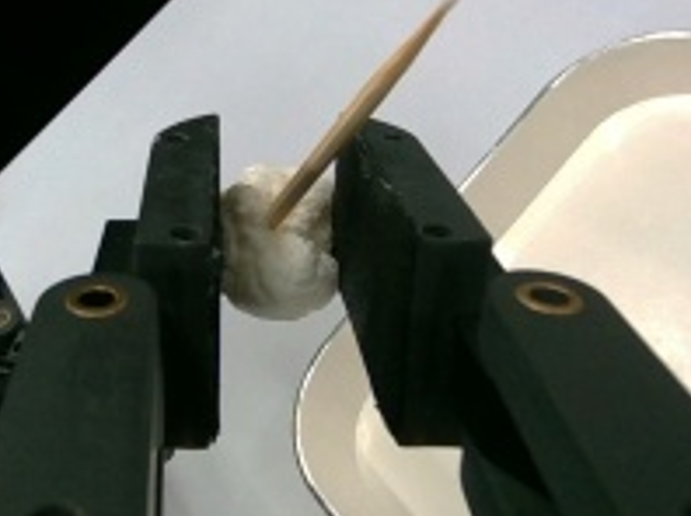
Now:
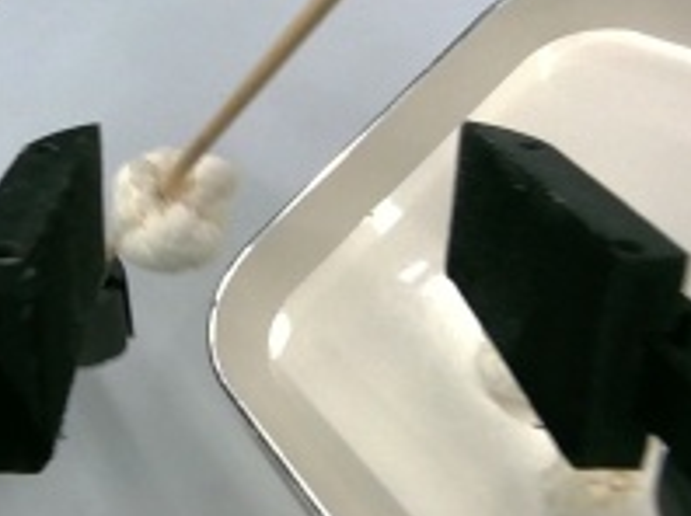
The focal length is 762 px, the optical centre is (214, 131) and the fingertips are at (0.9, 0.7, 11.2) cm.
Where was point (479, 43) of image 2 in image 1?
[541, 121]
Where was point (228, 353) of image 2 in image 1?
[314, 450]
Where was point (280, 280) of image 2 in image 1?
[362, 374]
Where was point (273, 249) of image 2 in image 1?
[352, 344]
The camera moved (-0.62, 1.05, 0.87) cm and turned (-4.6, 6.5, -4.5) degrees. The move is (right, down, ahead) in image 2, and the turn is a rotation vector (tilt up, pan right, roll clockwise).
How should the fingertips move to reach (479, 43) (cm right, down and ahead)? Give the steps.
Match in image 1: (541, 121)
Lens distortion: small
With the camera's turn undone = (541, 121) rotated by (4.6, -6.5, 4.5) degrees = (446, 83)
Disparity in y = 83 - 43 = 40 px
Pixels from centre = 83 - 131 = -48 px
Depth = (focal length · move down - pixels from centre · move ahead) / disparity = (762 · 1.05 - (-48) · 0.87) / 40 = (800.1 - (-41.76)) / 40 = 841.86 / 40 = 21.0 cm
Right of the camera = (x - centre x) · depth / focal length = (479 - 214) · 21.0 / 762 = 7.3 cm
Down from the camera = (y - centre y) · depth / focal length = (43 - 131) · 21.0 / 762 = -2.4 cm
Offset = (right, down, depth) - fingertips = (7.3, -2.4, 21.0) - (0.9, 0.7, 11.2) = (6.4, -3.1, 9.8) cm
Between the fingers? no
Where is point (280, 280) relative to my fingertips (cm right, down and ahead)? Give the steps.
Match in image 1: (362, 374)
Lens distortion: small
With the camera's turn undone = (362, 374) rotated by (4.6, -6.5, 4.5) degrees = (255, 312)
Disparity in y = 312 - 280 = 32 px
Pixels from centre = 312 - 131 = 181 px
Depth = (focal length · move down - pixels from centre · move ahead) / disparity = (762 · 1.05 - 181 · 0.87) / 32 = (800.1 - 157.47) / 32 = 642.63 / 32 = 20.1 cm
Right of the camera = (x - centre x) · depth / focal length = (280 - 214) · 20.1 / 762 = 1.7 cm
Down from the camera = (y - centre y) · depth / focal length = (280 - 131) · 20.1 / 762 = 3.9 cm
Offset = (right, down, depth) - fingertips = (1.7, 3.9, 20.1) - (0.9, 0.7, 11.2) = (0.8, 3.2, 8.9) cm
Between the fingers? no
